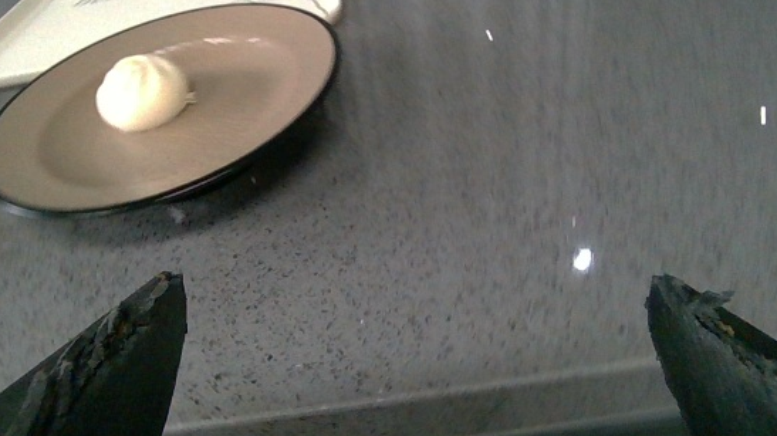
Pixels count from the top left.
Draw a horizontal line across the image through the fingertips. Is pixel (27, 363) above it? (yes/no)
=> No.
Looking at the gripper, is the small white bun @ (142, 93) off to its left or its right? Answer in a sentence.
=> Compared with the jaws, the small white bun @ (142, 93) is off to the left.
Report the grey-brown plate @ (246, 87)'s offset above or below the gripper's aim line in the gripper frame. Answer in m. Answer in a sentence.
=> The TCP, moving up or down in the end effector's frame to center on the grey-brown plate @ (246, 87), needs to go 0.08 m down.
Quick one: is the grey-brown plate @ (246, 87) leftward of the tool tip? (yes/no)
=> yes
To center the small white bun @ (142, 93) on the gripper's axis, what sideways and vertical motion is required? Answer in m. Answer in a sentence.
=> To center the small white bun @ (142, 93) on the tool axis, the gripper moves 0.14 m left and 0.07 m down.
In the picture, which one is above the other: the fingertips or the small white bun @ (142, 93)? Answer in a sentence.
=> The small white bun @ (142, 93) appears above the fingertips in the picture.
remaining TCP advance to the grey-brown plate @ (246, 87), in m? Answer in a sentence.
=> The forward distance from the fingertips along the tool axis to the grey-brown plate @ (246, 87) is 0.28 m.
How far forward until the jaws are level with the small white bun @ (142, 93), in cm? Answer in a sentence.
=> The remaining forward travel before the fingers are even with the small white bun @ (142, 93) is 25 cm.
